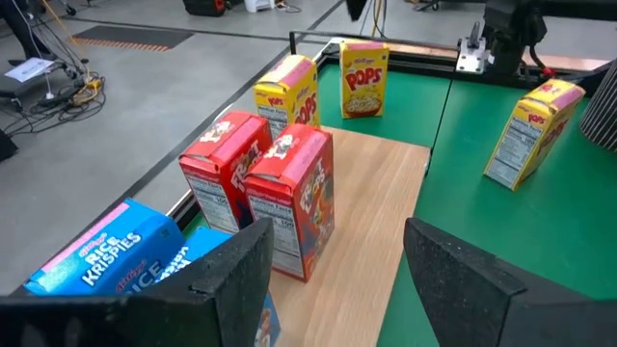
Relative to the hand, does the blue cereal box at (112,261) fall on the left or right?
left
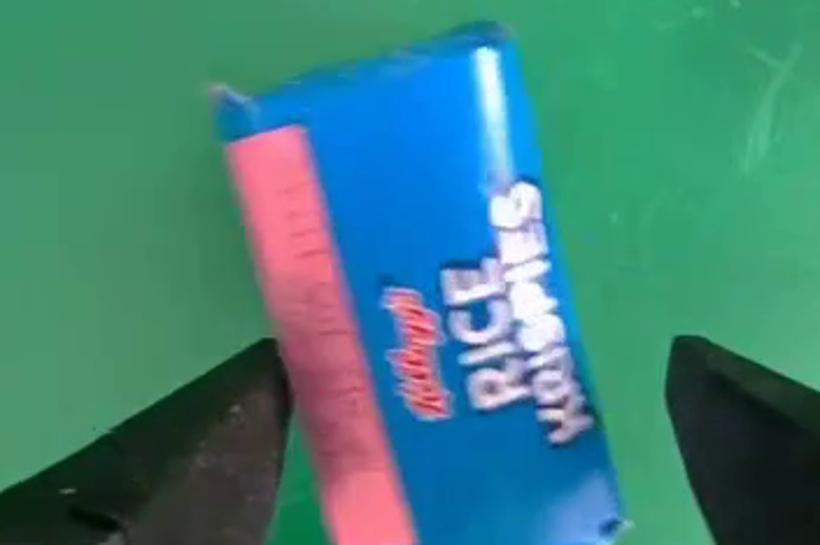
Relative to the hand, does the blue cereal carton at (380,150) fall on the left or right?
left
